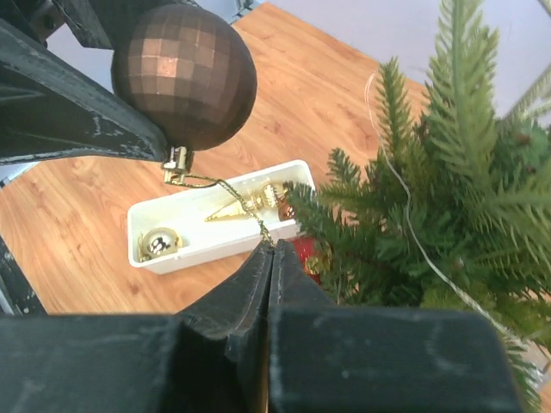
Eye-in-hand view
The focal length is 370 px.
Input: the depth at the point at (343, 272)? Use m.
Output: Approximately 0.214 meters
Input: How much distance lies between the point at (368, 94) and the point at (384, 183), point to point? Use m.
Output: Approximately 0.520 meters
Input: Estimate the distance from the camera to the point at (368, 94). Use m.
Output: Approximately 0.666 meters
Input: What's the range from the camera to the point at (152, 39)? Use m.
Output: Approximately 0.108 meters
Input: Camera distance of the point at (157, 170)? Use m.
Output: Approximately 0.649 meters
Input: Check whether the point at (257, 252) lies at a greater depth than the point at (320, 156). Reply YES or NO.
Output: NO
Input: What's the length of the vector from the point at (320, 156) to the point at (343, 272)? Use m.
Output: Approximately 0.423 meters
